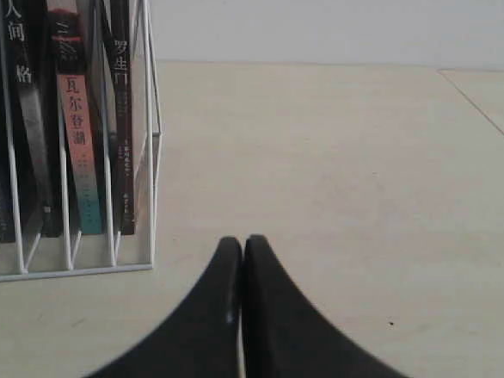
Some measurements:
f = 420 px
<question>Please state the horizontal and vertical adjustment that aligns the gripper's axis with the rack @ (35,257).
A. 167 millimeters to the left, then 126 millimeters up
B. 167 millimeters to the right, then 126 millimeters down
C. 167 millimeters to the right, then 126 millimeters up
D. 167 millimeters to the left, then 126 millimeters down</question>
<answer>D. 167 millimeters to the left, then 126 millimeters down</answer>
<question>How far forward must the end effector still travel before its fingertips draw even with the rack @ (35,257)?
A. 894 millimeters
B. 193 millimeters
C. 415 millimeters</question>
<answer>B. 193 millimeters</answer>
